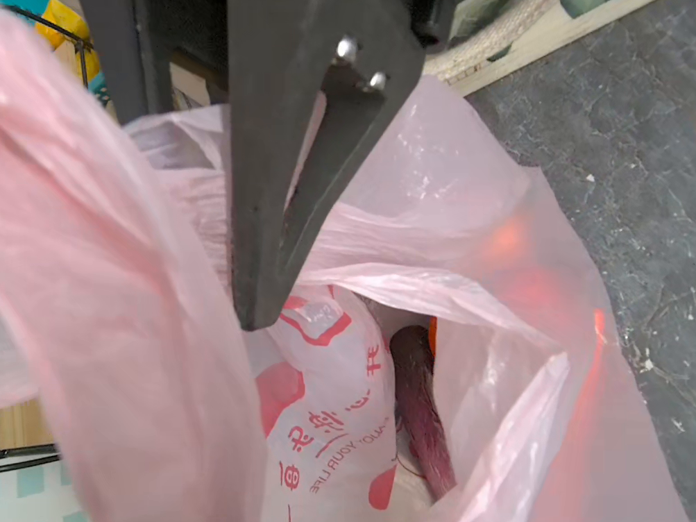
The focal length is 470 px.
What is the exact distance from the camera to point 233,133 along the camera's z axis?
0.093 m

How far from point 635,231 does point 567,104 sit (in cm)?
8.8

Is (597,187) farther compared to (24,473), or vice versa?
(24,473)

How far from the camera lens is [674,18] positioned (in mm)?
342

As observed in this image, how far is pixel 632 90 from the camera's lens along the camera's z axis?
0.345 meters

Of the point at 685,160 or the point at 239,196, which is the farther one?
the point at 685,160

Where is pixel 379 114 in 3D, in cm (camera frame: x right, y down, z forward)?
(0.6, -3.3, 12.3)

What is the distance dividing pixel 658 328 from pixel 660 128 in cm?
11.2

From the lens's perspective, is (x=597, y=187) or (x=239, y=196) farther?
(x=597, y=187)

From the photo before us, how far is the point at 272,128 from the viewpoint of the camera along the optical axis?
9.1 cm

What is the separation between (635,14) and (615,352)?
196 millimetres

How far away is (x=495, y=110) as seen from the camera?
373mm

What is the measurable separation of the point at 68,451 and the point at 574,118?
36.3 centimetres

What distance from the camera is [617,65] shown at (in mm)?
350

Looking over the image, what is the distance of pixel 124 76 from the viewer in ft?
0.327

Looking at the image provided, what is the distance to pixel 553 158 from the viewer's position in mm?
356

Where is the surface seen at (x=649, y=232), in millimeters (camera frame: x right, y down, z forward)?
(172, -14, 332)
